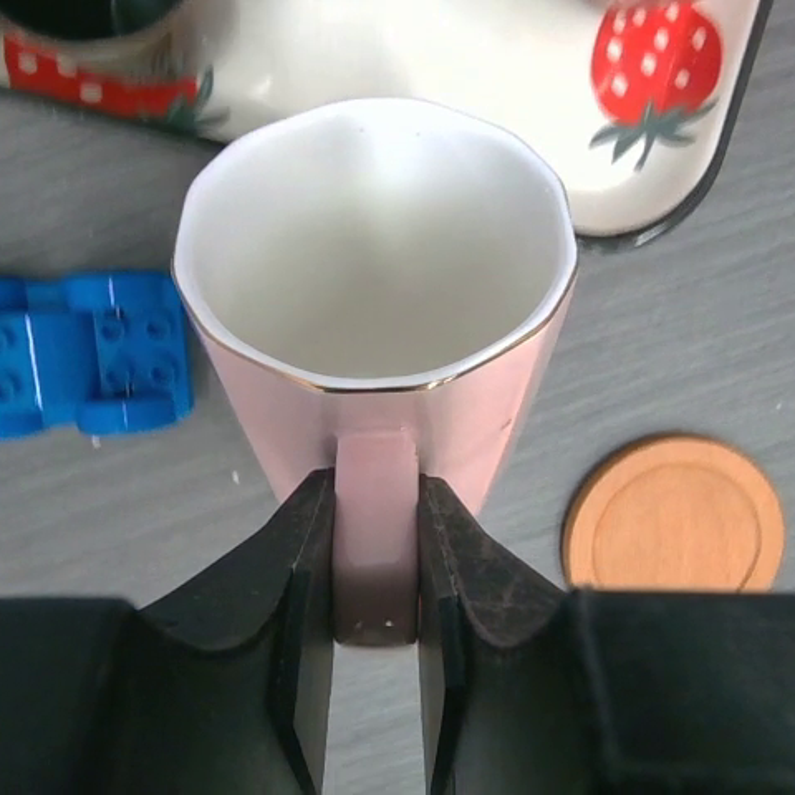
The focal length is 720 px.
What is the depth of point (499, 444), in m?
0.15
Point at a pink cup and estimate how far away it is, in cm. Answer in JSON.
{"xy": [373, 265], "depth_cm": 17.0}
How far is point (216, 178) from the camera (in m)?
0.14
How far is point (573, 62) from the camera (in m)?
0.26
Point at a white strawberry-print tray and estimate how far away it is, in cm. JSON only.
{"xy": [611, 81], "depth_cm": 25.8}
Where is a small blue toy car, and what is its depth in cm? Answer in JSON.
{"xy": [37, 355], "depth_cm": 23.5}
